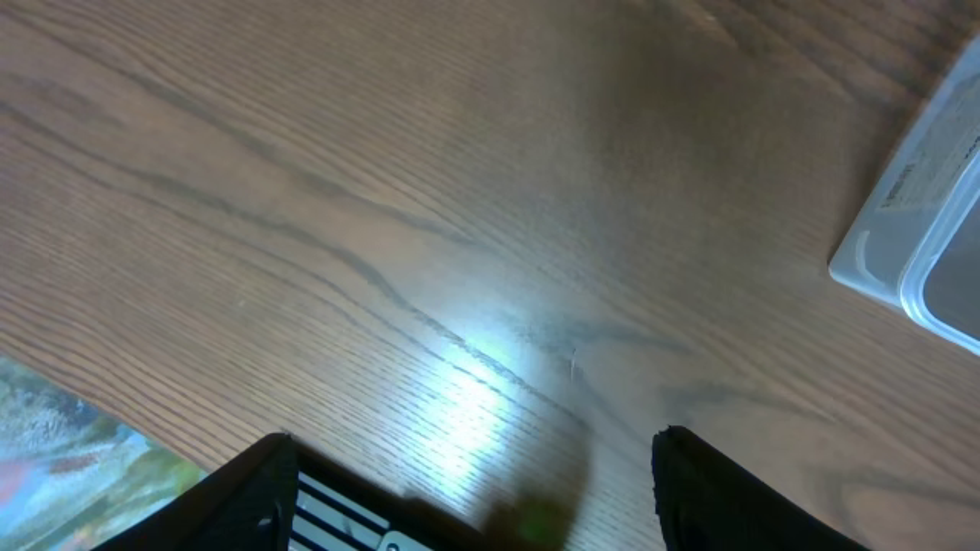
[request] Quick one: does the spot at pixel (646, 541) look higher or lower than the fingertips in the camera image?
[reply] Lower.
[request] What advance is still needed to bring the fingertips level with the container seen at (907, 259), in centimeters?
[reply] 13.3 centimeters.
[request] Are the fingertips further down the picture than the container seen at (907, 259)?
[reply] Yes.
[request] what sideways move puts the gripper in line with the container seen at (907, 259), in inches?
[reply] 7.4 inches to the right.
